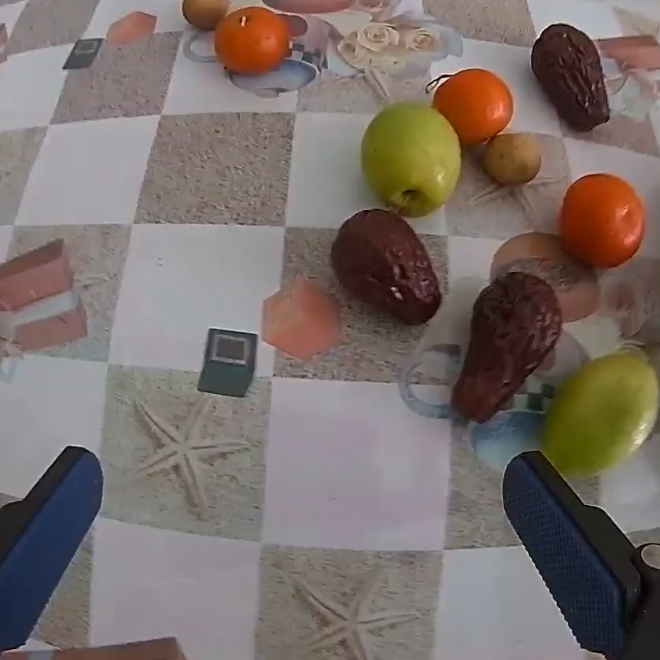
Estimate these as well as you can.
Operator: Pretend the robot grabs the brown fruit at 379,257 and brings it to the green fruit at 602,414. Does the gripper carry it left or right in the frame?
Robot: Right.
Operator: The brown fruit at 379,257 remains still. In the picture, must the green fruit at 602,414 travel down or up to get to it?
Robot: Up.
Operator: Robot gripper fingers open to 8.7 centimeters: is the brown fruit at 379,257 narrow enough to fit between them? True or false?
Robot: True.
